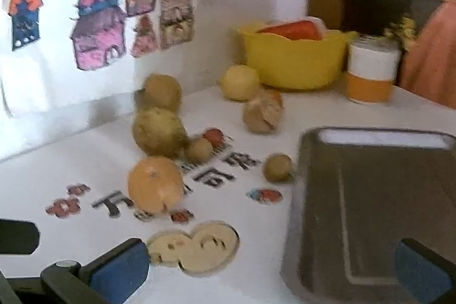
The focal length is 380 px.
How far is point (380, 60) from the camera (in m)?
0.570
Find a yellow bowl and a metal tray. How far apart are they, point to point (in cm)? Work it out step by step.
Yellow bowl: pixel (285, 62), depth ≈ 59.3 cm
Metal tray: pixel (369, 189), depth ≈ 35.2 cm
Offset in the image plane ≈ 19.1 cm
Depth offset = 59.3 - 35.2 = 24.1 cm
Total distance = √(offset in the image plane² + depth offset²) = √(19.1² + 24.1²) = 30.8 cm
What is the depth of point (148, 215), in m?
0.295
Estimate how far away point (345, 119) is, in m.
0.543
